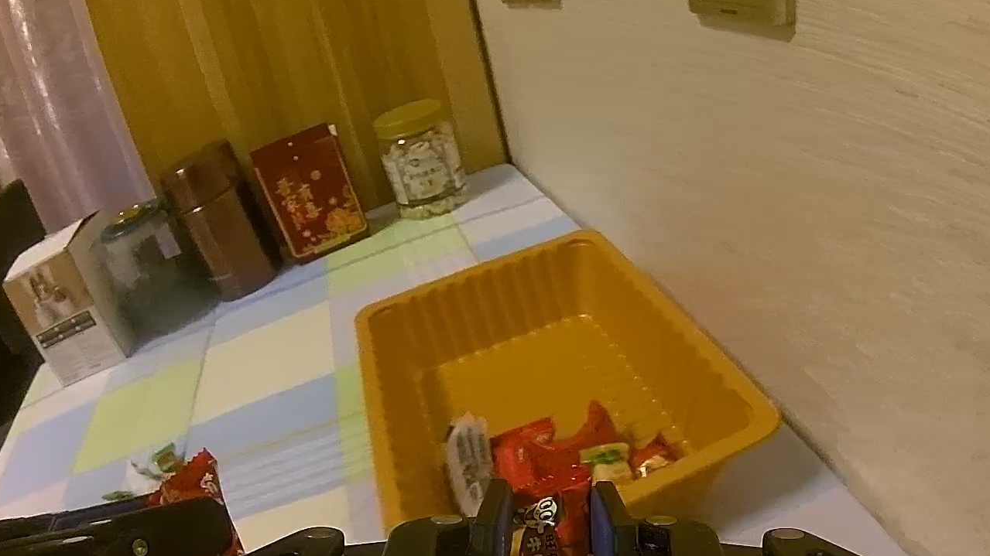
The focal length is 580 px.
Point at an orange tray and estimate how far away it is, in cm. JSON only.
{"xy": [558, 325], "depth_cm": 49.8}
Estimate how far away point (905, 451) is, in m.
0.260
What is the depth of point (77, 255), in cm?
54.9
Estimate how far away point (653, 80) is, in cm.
36.9
